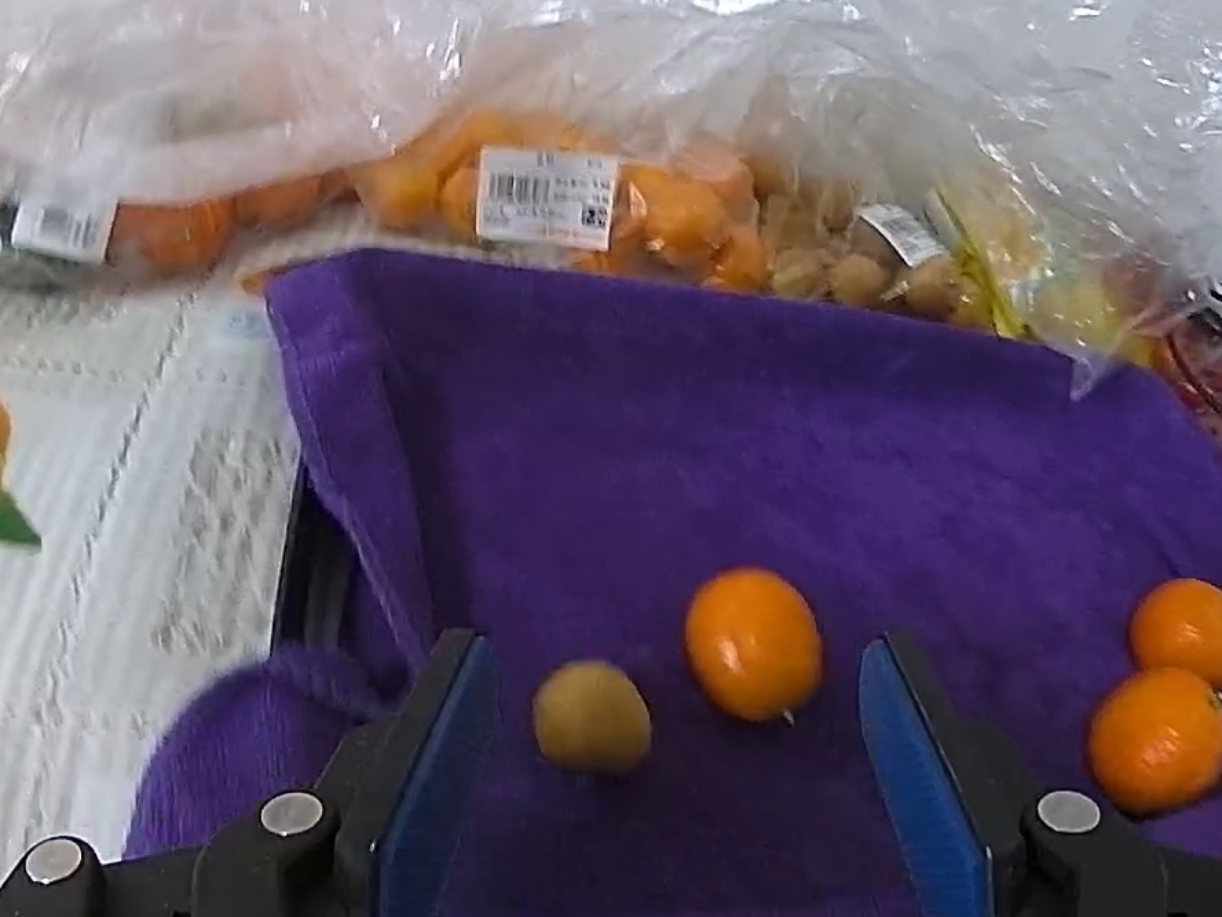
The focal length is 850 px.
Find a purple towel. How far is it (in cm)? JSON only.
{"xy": [537, 455], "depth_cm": 25.3}
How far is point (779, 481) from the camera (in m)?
0.274
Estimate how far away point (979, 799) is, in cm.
7.8
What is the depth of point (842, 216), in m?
0.359
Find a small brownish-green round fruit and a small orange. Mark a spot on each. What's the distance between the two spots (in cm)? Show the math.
Small brownish-green round fruit: at (591, 716), depth ≈ 17.4 cm
Small orange: at (750, 629), depth ≈ 19.4 cm
Difference across the image ≈ 3.9 cm
Depth difference = 19.4 - 17.4 = 2.0 cm
Total distance = √(difference across the image² + depth difference²) = √(3.9² + 2.0²) = 4.4 cm
